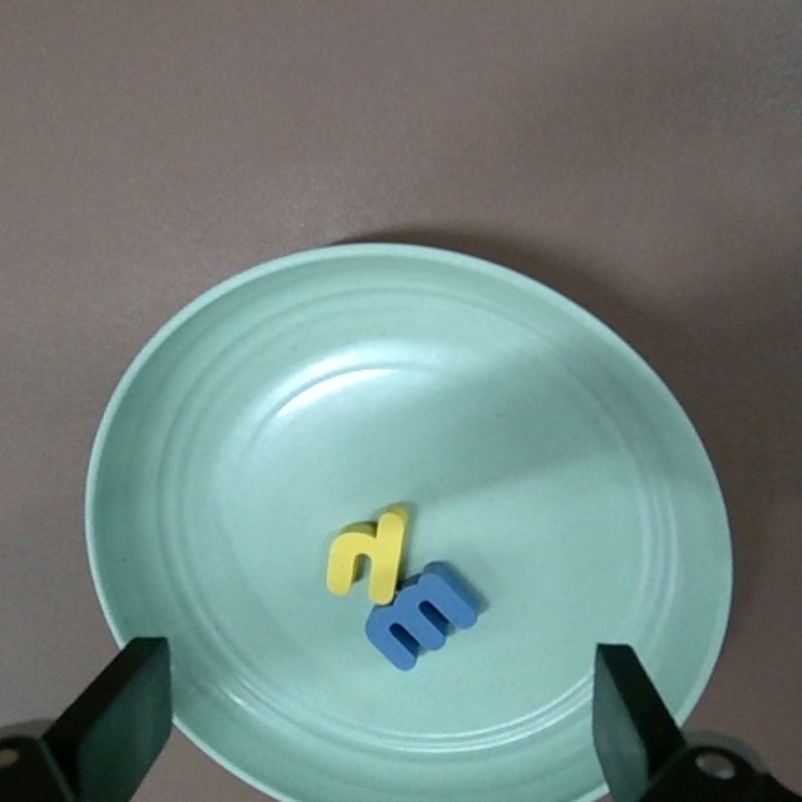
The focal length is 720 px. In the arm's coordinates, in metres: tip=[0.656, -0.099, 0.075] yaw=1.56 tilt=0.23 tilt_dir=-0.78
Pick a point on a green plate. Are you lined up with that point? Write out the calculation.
Green plate: at (338, 385)
Where the gripper would land: (434, 538)
Gap right in the image ≈ -0.030 m
Gap up in the image ≈ 0.052 m
Image right, in the arm's axes = (cos(yaw), sin(yaw)) = (cos(1.56), sin(1.56)) = (0.011, 1.000)
Image up, in the arm's axes = (-sin(yaw), cos(yaw)) = (-1.000, 0.011)
Move = gap right × image right + gap up × image up = -0.030 × (0.011, 1.000) + 0.052 × (-1.000, 0.011) = (-0.052, -0.029) m
Target = tip + move = (0.656, -0.099) + (-0.052, -0.029) = (0.604, -0.128) m
Distance to move = √((-0.052)² + (-0.029)²) = 0.060 m
Lined up (within 0.02 m)? 0.060 ≥ 0.02, so no
